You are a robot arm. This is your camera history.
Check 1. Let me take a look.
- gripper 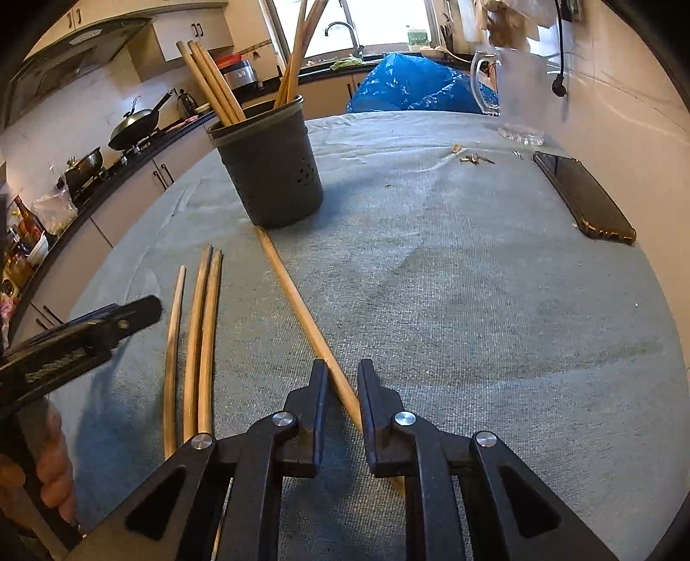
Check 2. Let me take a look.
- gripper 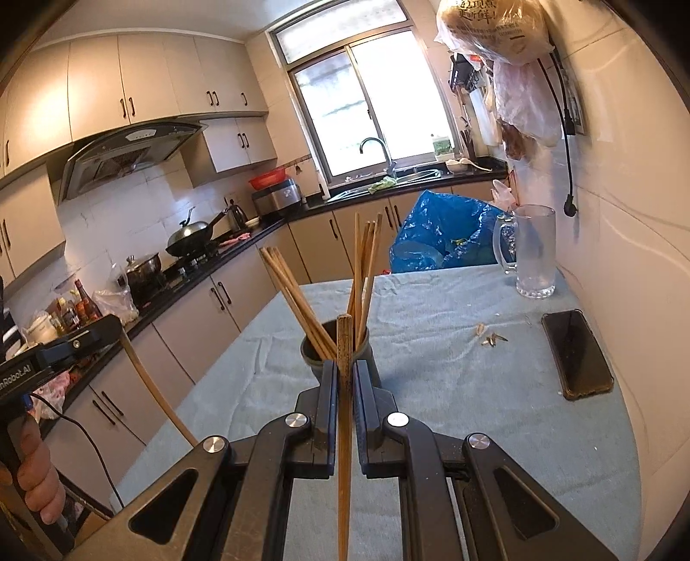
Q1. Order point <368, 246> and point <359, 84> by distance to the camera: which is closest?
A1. Point <368, 246>

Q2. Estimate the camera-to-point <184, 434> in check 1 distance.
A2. 4.6 in

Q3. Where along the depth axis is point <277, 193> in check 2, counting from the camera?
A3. 64.3 in

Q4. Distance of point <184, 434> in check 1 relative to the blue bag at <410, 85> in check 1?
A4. 33.3 in

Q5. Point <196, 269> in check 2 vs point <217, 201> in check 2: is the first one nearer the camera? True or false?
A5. True

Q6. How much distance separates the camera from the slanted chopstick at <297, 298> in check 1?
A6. 6.4 in

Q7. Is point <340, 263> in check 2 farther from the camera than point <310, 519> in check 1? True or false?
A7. True

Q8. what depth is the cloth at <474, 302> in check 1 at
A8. 5.5 in

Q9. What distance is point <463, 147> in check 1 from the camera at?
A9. 10.5 in

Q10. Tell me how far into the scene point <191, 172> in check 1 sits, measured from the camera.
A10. 16.9 in

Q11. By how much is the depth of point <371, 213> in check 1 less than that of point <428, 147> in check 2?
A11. 58.7 in

